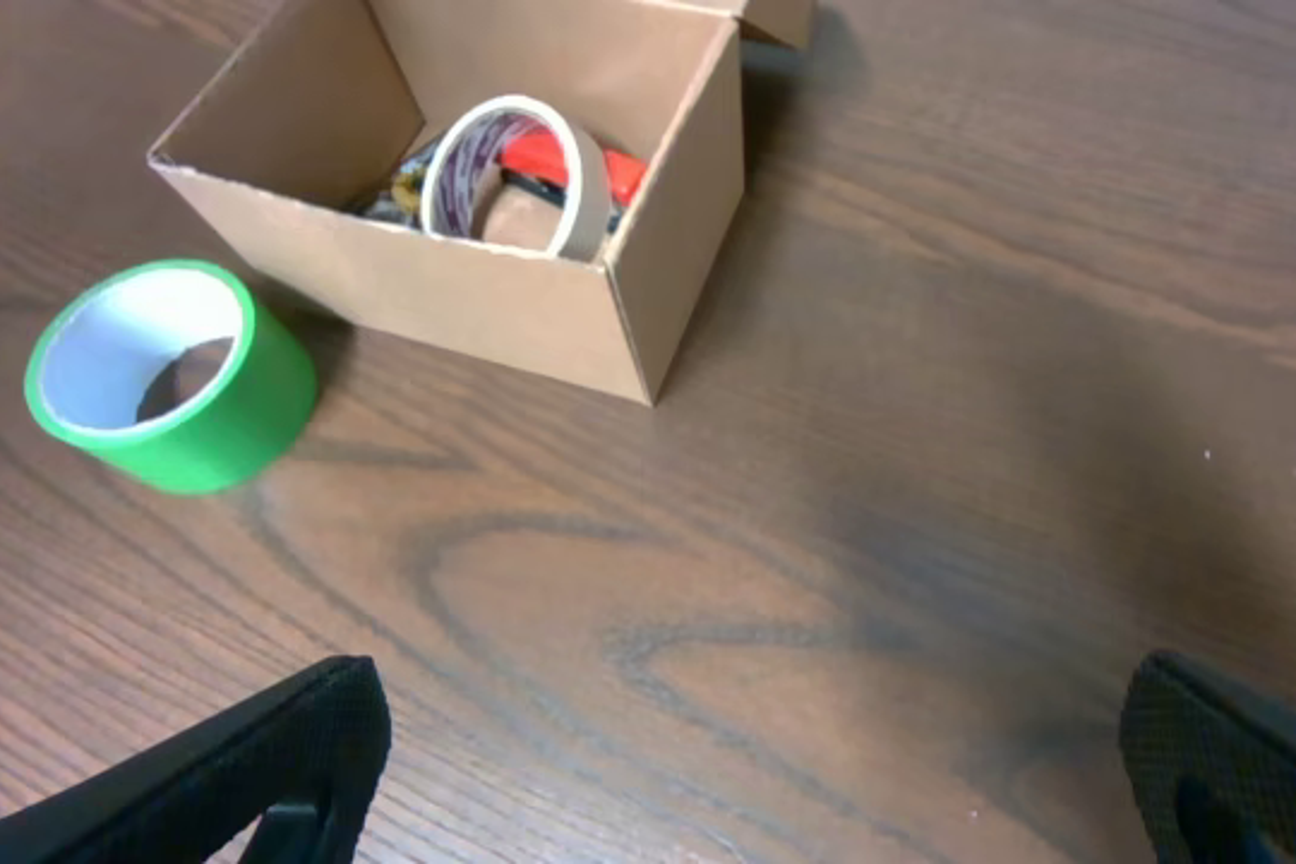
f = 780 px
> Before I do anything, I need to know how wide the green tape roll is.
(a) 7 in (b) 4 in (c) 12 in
b
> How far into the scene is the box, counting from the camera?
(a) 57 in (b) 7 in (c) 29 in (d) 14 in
d
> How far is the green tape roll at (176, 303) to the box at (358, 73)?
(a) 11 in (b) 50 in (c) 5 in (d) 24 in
c
